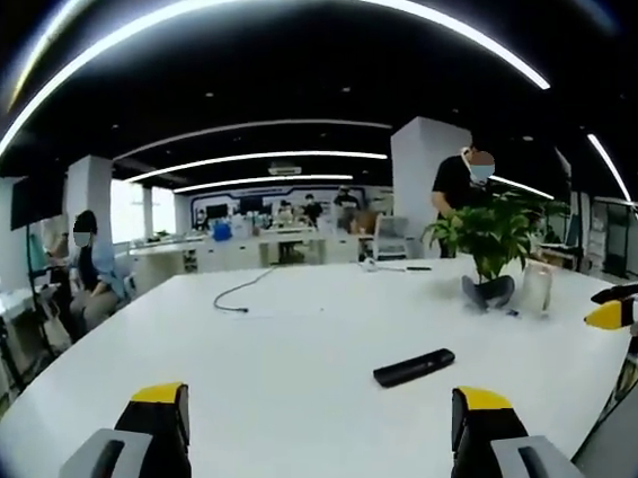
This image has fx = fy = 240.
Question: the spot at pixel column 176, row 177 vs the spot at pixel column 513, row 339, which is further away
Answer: spot at pixel column 176, row 177

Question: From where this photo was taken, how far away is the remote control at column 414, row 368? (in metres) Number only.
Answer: 0.31

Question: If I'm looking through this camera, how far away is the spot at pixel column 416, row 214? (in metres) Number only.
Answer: 2.98

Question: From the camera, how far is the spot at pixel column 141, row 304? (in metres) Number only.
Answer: 0.64

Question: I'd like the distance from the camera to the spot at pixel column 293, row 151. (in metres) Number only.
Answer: 4.25

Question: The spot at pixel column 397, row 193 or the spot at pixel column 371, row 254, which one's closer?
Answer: spot at pixel column 371, row 254

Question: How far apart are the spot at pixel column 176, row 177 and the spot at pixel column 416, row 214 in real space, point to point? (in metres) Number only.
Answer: 4.78

